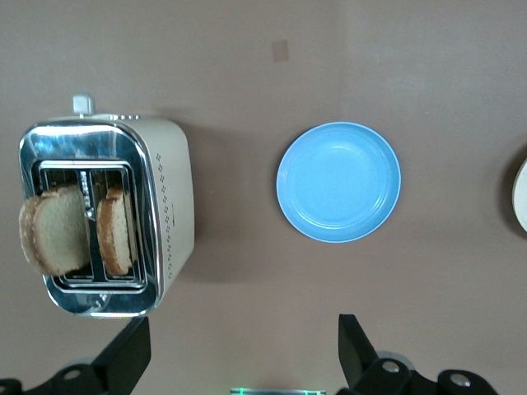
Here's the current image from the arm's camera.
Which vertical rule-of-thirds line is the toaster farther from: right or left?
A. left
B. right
B.
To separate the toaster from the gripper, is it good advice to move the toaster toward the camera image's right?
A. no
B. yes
A.
